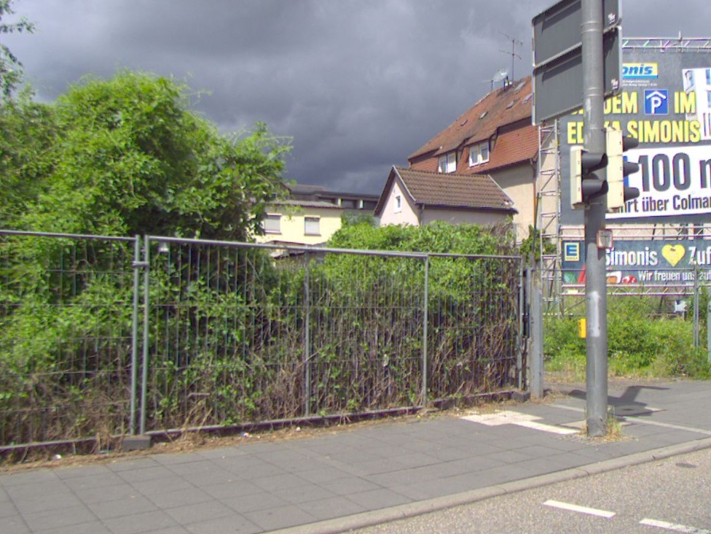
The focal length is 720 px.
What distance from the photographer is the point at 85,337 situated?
7.00m

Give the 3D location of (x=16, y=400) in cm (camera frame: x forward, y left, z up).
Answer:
(651, 294, -113)

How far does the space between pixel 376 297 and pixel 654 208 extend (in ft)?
35.0

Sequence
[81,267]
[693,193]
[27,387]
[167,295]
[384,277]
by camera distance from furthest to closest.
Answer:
1. [693,193]
2. [384,277]
3. [81,267]
4. [167,295]
5. [27,387]

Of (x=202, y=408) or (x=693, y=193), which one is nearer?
(x=202, y=408)

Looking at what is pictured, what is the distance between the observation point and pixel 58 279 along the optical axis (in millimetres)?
7746

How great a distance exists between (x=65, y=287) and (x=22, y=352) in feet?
3.23

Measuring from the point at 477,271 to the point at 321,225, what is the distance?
45.2 m

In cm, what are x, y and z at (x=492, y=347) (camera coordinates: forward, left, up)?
(984, -190, -107)

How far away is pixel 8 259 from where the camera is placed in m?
8.03

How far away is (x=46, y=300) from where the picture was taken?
7.72m

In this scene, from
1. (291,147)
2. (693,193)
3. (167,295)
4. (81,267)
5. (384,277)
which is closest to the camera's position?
(167,295)

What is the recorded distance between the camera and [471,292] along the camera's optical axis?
32.3ft

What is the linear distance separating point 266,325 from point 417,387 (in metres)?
1.98

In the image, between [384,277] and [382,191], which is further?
[382,191]

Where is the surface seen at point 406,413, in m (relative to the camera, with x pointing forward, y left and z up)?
(8.64, -0.62, -1.69)

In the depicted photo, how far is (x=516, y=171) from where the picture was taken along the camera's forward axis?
3752 cm

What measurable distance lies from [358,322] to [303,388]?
984 millimetres

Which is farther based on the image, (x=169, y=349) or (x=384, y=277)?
(x=384, y=277)

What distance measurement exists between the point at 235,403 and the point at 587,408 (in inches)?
147

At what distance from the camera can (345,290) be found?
840cm

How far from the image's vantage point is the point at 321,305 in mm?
8140

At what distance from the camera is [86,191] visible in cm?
747
